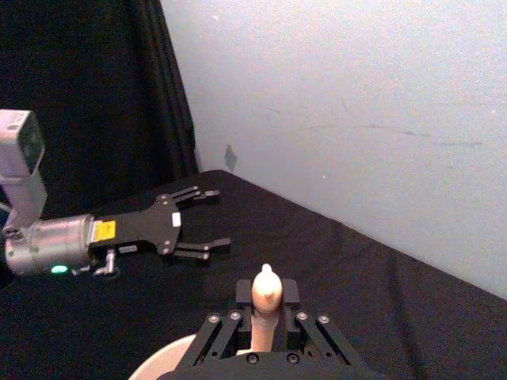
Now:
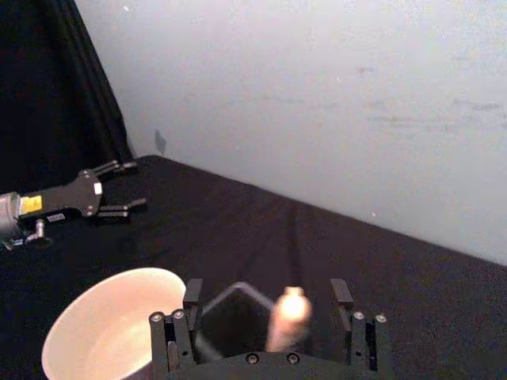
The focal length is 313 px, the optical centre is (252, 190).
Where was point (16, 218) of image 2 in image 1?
[87, 245]
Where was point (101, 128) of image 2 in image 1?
[172, 138]
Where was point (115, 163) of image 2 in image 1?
[195, 189]
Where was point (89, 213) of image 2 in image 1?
[166, 250]
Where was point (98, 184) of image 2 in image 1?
[177, 214]
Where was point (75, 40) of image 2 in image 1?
[158, 49]
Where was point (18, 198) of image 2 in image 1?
[92, 222]
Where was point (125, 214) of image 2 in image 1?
[205, 256]
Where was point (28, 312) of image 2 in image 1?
[88, 347]
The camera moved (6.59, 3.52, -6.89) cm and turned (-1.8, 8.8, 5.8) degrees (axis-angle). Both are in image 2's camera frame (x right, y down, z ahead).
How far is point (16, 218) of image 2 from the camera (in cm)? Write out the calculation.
Same point in image 1: (87, 245)
Lens distortion: small
Corrected for the turn = (87, 245) rotated by (1.8, -8.8, -5.8) degrees = (28, 260)
Shift in y = 260 - 218 = 42 px
Pixels from centre = 260 - 190 = 70 px
Depth = (focal length × move down - pixels from centre × move ahead) / shift = (313 × 3.52 - 70 × (-6.89)) / 42 = (1101.76 - (-482.3)) / 42 = 1584.06 / 42 = 37.7 cm
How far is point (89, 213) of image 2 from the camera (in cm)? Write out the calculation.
Same point in image 1: (166, 250)
Lens distortion: small
Corrected for the turn = (166, 250) rotated by (1.8, -8.8, -5.8) degrees = (119, 254)
Shift in y = 254 - 213 = 41 px
Pixels from centre = 254 - 190 = 64 px
Depth = (focal length × move down - pixels from centre × move ahead) / shift = (313 × 3.52 - 64 × (-6.89)) / 41 = (1101.76 - (-440.96)) / 41 = 1542.72 / 41 = 37.6 cm
